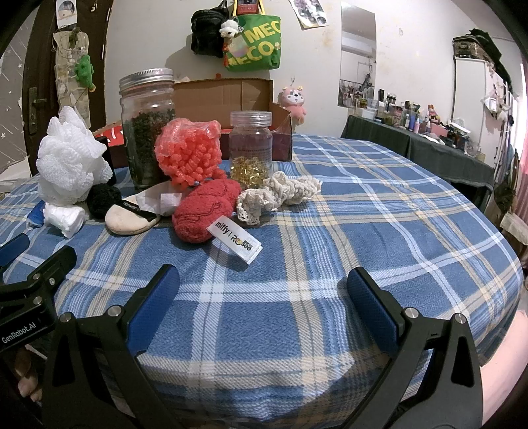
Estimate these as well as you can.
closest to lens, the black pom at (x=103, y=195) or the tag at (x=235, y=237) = tag
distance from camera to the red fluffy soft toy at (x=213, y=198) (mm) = 130
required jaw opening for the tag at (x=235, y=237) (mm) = 13
